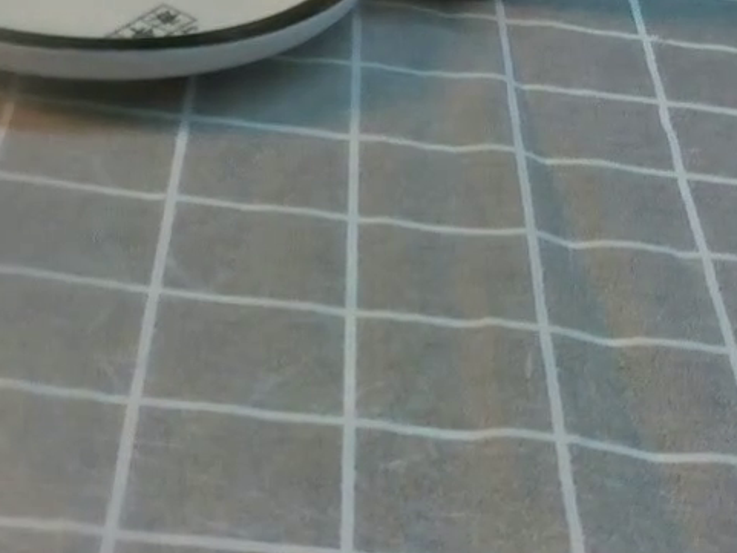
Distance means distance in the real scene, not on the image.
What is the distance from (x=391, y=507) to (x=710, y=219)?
156 millimetres

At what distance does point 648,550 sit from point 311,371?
89 millimetres

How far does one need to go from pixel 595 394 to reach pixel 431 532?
0.065 metres

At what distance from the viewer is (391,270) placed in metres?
0.365

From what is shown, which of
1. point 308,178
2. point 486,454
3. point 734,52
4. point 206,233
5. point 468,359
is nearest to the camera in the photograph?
point 486,454

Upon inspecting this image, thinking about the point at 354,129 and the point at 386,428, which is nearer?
the point at 386,428

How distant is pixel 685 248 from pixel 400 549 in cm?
14.6

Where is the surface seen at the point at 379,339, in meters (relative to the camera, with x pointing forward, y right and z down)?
(0.343, 0.003, 0.016)

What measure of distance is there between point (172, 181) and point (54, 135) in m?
0.037

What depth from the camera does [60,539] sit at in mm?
279

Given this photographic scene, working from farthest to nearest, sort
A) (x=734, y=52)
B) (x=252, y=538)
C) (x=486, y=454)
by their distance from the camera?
(x=734, y=52)
(x=486, y=454)
(x=252, y=538)

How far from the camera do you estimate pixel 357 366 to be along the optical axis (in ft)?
1.095

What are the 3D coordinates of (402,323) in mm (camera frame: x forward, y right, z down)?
(348, 8, 12)

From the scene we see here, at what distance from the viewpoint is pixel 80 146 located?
0.386m

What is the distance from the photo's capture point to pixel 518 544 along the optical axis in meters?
0.296

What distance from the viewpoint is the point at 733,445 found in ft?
1.087

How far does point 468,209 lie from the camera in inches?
15.40

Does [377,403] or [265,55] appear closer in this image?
[377,403]

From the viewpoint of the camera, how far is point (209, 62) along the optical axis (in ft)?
1.301

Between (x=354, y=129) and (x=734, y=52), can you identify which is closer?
(x=354, y=129)

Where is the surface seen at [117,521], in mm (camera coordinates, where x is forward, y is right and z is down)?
(285, -52, 51)

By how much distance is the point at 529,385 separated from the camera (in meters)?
0.338
